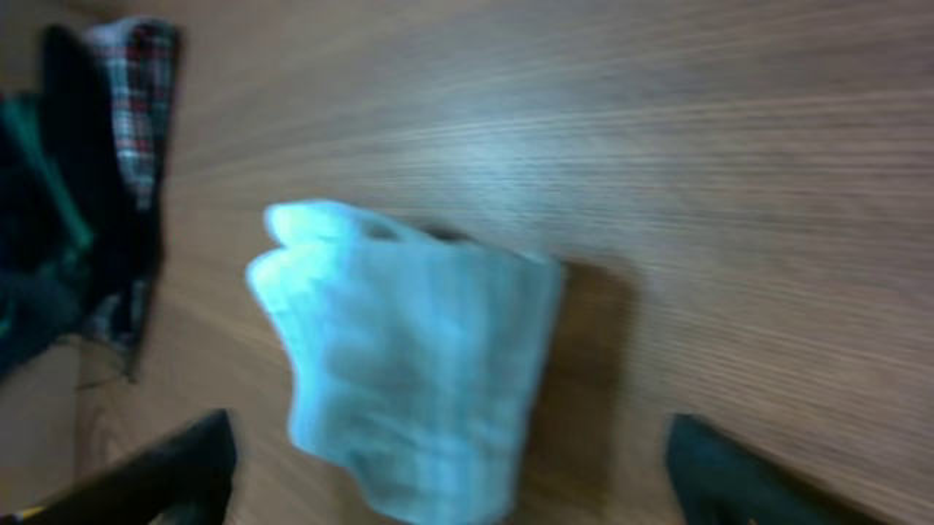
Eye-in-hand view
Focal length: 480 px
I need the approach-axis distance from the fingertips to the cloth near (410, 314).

The cloth near (410, 314): 6.6 cm.

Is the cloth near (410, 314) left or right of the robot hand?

left

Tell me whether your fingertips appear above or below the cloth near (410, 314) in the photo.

In the photo, the fingertips are below the cloth near (410, 314).

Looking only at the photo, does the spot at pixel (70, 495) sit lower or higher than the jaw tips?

In the photo, the spot at pixel (70, 495) appears lower than the jaw tips.

